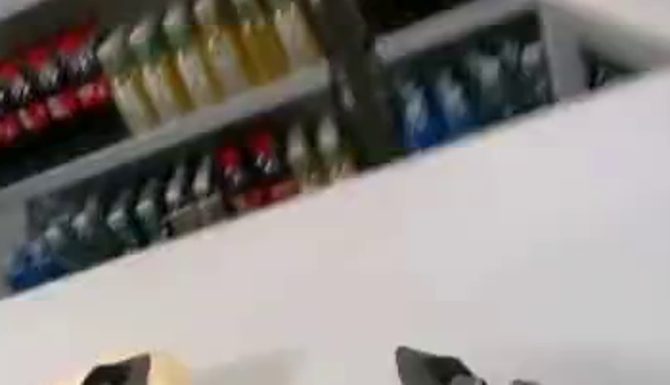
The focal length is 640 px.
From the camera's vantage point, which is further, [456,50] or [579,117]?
[456,50]

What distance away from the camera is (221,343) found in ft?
1.337

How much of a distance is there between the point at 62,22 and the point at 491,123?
103.2cm

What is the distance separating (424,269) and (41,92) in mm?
1133

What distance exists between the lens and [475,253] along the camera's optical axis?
41.0cm

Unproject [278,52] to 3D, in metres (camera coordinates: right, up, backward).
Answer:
(-0.117, 0.278, -1.290)

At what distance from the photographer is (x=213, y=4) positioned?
4.176 feet

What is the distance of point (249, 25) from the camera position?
1277 millimetres

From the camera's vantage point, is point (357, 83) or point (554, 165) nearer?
point (554, 165)

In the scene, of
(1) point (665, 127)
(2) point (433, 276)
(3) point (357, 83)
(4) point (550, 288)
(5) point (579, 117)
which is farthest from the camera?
(3) point (357, 83)

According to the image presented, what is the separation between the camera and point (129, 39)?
127.9 centimetres

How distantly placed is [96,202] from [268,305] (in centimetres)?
116.5

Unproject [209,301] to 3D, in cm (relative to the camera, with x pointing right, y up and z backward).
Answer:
(-9.3, -8.1, -46.0)

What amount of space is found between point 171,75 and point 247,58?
16.2cm

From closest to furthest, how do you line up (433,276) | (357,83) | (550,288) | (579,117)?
(550,288) < (433,276) < (579,117) < (357,83)

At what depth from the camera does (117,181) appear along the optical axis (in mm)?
1561

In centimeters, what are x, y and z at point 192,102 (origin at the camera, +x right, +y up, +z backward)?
(-30.0, 18.7, -131.7)

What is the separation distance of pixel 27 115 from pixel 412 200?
1075 millimetres

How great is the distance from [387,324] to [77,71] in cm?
111.8

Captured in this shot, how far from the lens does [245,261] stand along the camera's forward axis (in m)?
0.500

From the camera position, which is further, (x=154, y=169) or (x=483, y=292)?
(x=154, y=169)

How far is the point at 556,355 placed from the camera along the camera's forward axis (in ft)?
1.016

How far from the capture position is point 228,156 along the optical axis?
1.354 m
